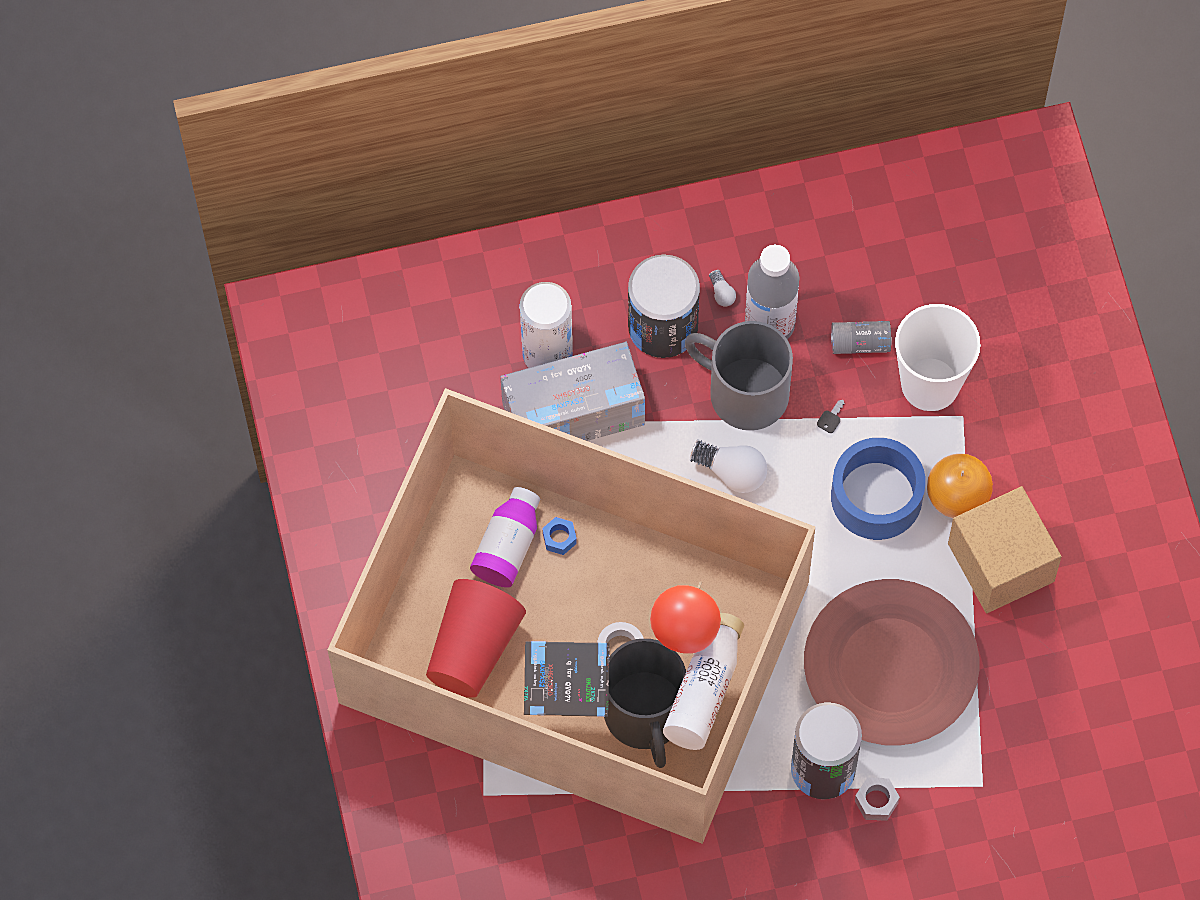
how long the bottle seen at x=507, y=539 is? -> approx. 0.11 meters
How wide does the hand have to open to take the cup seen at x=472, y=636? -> approx. 0.07 meters
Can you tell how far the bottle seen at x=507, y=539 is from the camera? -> approx. 4.25 meters
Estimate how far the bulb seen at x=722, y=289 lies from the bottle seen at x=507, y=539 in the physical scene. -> approx. 0.37 meters
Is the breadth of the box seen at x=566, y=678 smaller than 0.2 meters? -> yes
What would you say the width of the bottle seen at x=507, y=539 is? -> approx. 0.05 meters
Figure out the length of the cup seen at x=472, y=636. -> approx. 0.11 meters
